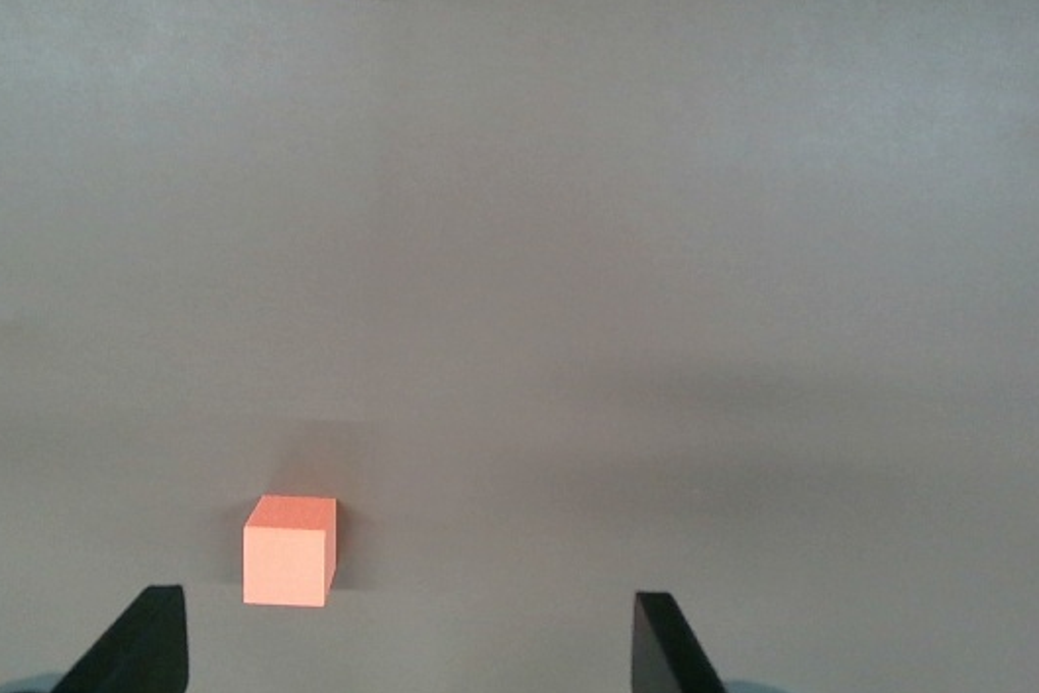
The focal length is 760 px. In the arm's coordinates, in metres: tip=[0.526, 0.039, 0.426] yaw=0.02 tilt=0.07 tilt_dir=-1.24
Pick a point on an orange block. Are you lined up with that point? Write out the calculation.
Orange block: at (289, 550)
Where the gripper would land: (434, 305)
Gap right in the image ≈ -0.110 m
Gap up in the image ≈ -0.174 m
Image right, in the arm's axes = (cos(yaw), sin(yaw)) = (cos(0.02), sin(0.02)) = (1.000, 0.020)
Image up, in the arm's axes = (-sin(yaw), cos(yaw)) = (-0.020, 1.000)
Move = gap right * image right + gap up * image up = -0.110 * (1.000, 0.020) + (-0.174) * (-0.020, 1.000) = (-0.107, -0.176) m
Goal = tip + move = (0.526, 0.039) + (-0.107, -0.176) = (0.419, -0.137) m
Distance to move = sqrt((-0.107)^2 + (-0.176)^2) = 0.206 m
Lined up (within 0.02 m)? 0.206 >= 0.02, so no
